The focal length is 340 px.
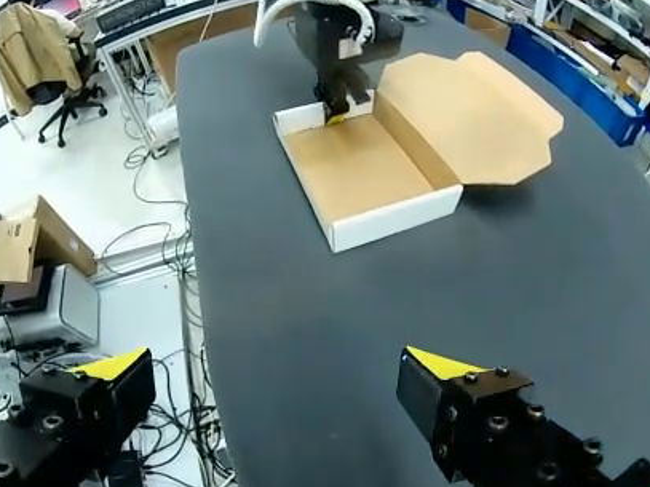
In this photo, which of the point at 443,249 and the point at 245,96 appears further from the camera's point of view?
the point at 245,96

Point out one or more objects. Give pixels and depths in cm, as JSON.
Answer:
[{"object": "box", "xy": [364, 174], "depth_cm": 37.1}]

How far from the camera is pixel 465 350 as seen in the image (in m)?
0.257

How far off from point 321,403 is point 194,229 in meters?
0.220

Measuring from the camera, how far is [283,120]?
407mm

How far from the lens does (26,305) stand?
28.60 inches

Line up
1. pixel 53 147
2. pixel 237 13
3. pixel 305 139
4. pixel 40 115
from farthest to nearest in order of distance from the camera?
pixel 40 115
pixel 53 147
pixel 237 13
pixel 305 139

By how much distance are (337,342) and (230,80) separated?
1.566 feet

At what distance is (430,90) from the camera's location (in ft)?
1.253

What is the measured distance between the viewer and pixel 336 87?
352 mm

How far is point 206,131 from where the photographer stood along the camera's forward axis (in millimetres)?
436

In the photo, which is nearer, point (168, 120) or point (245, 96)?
point (245, 96)

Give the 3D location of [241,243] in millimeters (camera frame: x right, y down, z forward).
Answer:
(-82, 0, 325)

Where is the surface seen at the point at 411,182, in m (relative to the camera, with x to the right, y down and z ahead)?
(0.096, -0.066, 0.360)

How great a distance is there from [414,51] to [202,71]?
415 mm

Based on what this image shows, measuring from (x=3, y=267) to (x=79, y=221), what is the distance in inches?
27.79

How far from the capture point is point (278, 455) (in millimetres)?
215

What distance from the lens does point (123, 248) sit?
1239 millimetres
